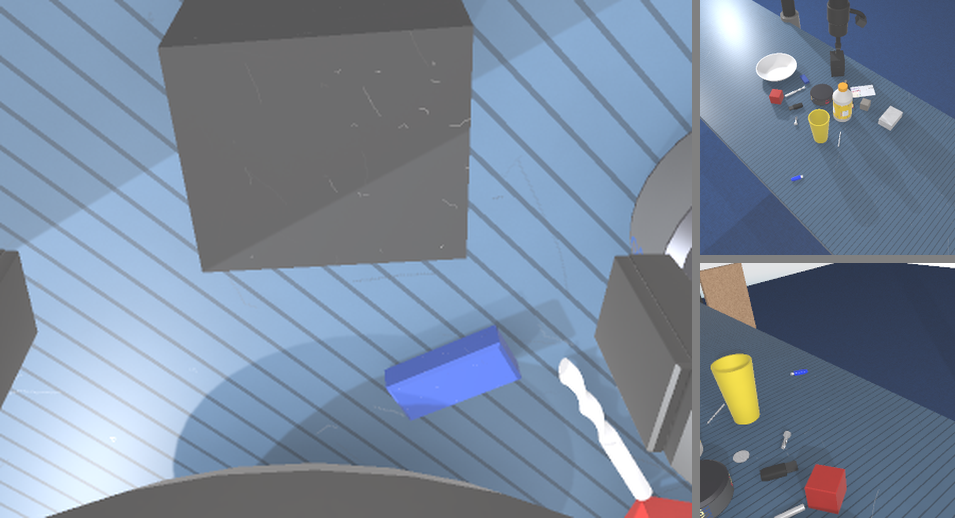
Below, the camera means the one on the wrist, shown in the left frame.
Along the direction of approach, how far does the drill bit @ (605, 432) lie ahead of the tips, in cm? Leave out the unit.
12.0
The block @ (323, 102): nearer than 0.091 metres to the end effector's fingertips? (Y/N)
Y.
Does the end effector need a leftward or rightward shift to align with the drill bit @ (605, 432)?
right
